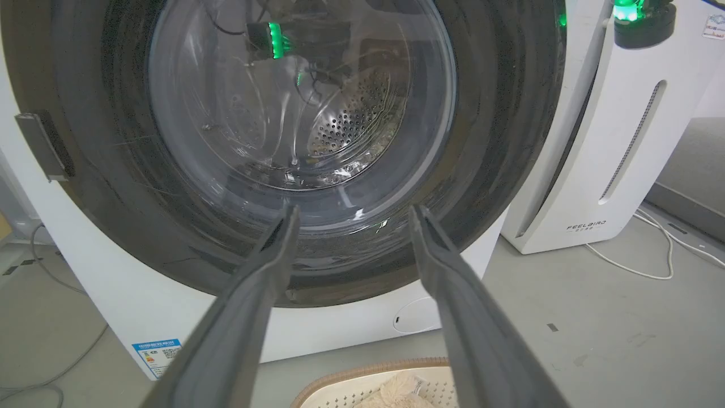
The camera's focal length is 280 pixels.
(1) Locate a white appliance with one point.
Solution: (x=583, y=187)
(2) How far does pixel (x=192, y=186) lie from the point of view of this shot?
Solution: I'd estimate 30.9 cm.
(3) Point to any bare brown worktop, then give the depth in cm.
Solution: I don't see any bare brown worktop in this image.
